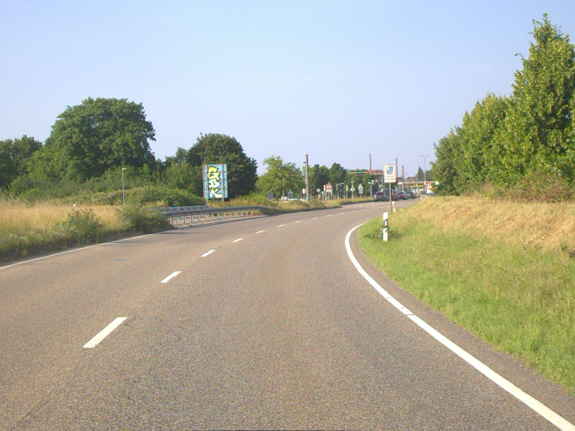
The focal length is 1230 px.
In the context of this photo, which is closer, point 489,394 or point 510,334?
point 489,394

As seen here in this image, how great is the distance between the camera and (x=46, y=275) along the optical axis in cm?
2217

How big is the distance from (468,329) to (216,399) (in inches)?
217

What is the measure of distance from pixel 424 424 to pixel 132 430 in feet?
6.48

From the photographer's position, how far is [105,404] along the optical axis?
28.9ft

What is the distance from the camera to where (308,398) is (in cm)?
930

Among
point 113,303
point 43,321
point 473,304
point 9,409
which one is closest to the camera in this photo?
point 9,409

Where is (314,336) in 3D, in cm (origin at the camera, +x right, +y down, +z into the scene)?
(30, 130, 1326)

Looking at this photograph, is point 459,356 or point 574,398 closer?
point 574,398

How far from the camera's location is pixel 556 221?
21.1 metres

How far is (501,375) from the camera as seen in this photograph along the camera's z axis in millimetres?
10632

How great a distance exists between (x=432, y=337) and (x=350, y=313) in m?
2.63

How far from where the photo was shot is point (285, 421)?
832 centimetres

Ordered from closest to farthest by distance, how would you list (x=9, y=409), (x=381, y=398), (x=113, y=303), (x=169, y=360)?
(x=9, y=409), (x=381, y=398), (x=169, y=360), (x=113, y=303)

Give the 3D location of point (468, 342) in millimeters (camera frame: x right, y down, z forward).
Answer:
(1879, 1313, 12834)

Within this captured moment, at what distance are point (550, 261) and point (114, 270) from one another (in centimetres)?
980

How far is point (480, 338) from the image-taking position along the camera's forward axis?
13.4m

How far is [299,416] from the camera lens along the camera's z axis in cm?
856

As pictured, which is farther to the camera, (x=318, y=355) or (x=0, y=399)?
(x=318, y=355)

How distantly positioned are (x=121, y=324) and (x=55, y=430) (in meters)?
6.39

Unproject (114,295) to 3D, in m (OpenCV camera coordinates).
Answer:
(-2.54, 1.17, 18.10)

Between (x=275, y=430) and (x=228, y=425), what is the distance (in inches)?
13.9

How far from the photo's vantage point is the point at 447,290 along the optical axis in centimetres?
1758
